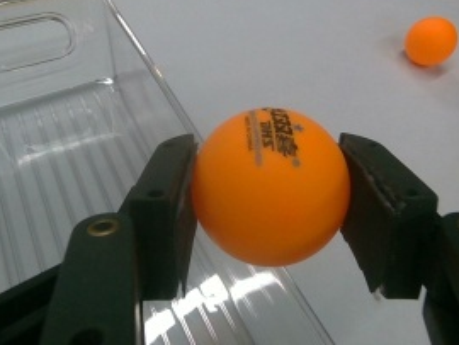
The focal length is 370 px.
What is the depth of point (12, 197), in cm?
20.7
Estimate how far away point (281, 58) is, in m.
0.308
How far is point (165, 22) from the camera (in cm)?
31.8
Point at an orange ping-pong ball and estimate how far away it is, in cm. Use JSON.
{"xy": [269, 180], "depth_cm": 6.8}
